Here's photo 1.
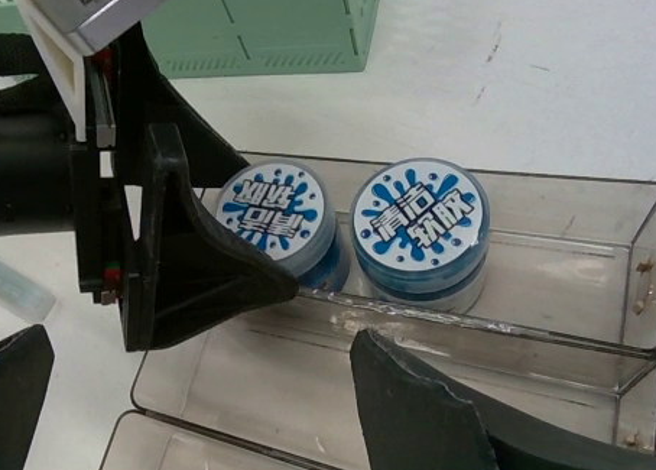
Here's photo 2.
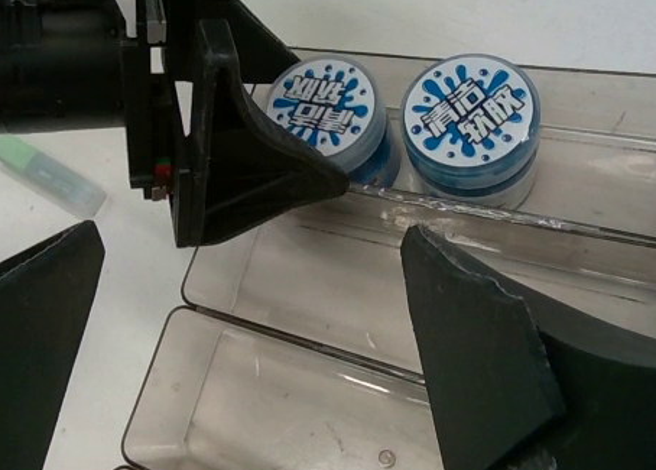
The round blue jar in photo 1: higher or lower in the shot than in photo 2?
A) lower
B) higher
A
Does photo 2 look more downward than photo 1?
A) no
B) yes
B
